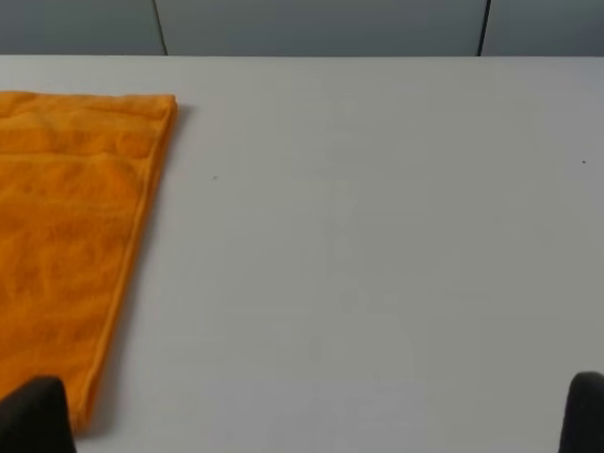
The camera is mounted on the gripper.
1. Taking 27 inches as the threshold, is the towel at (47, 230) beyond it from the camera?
no
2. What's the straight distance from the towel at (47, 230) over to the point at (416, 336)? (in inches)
roughly 11.4 inches
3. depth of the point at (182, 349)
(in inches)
roughly 16.9 inches
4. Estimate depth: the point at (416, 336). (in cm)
roughly 43.6 centimetres
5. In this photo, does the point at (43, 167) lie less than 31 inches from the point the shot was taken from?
yes
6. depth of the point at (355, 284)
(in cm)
roughly 46.6 centimetres
